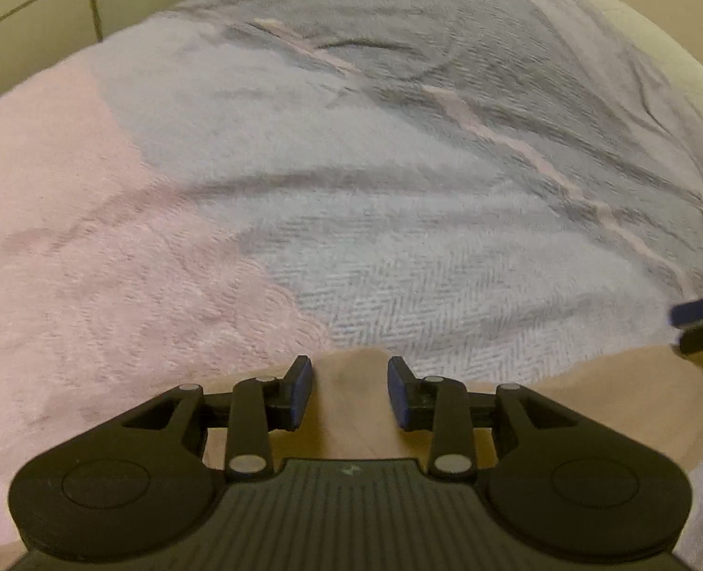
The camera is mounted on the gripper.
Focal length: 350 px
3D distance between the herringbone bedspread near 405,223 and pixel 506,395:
0.16 m
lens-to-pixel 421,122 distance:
0.30 m
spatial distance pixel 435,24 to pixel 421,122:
0.19 m
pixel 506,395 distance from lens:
0.09 m
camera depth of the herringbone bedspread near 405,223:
0.23 m
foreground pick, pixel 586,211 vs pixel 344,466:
Pixel 344,466
